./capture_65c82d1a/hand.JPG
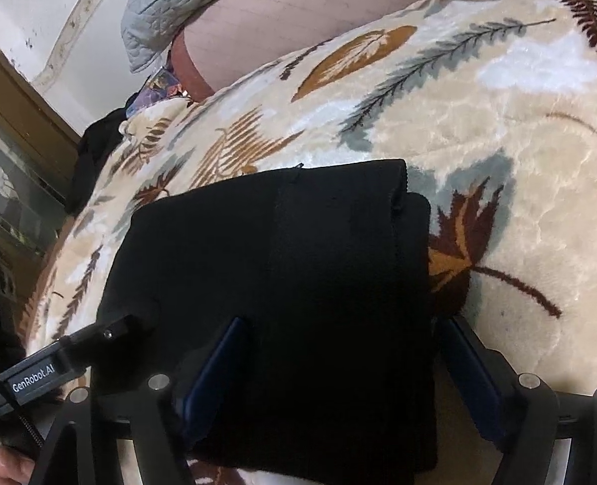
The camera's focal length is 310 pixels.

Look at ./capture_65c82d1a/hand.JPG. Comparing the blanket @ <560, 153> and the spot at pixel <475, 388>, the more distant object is the blanket @ <560, 153>.
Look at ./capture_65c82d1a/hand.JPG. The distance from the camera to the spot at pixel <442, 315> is 117 mm.
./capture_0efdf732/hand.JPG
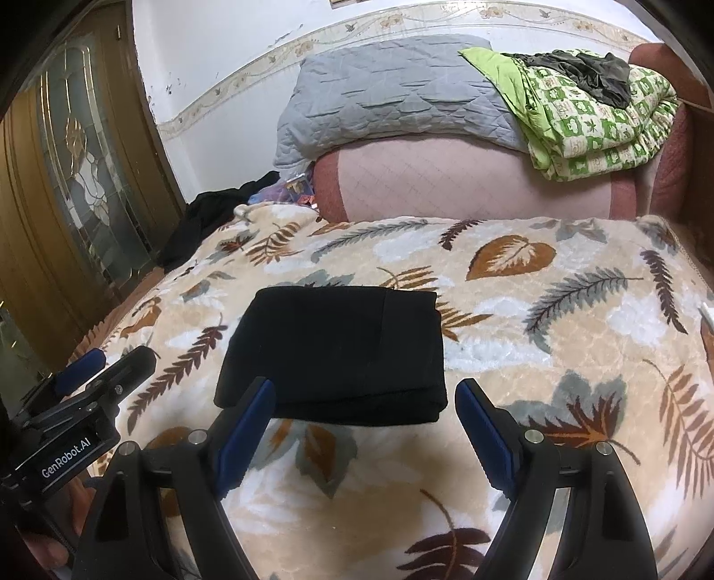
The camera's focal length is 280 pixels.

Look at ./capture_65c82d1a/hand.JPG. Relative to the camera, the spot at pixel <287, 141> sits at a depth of 260 mm.
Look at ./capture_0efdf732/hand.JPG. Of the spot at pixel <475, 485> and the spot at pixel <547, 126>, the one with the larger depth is the spot at pixel <547, 126>.
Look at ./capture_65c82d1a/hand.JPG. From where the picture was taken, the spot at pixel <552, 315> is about 86 mm away.
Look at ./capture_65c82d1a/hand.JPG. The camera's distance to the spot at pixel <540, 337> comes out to 85 mm.
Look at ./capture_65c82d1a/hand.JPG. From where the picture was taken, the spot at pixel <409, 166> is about 169 mm away.
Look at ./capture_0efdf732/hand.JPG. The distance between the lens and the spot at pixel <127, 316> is 495 mm.
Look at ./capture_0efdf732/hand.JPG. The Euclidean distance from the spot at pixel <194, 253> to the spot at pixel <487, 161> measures 787 mm.
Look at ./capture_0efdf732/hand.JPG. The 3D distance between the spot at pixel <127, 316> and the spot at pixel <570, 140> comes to 998 mm.
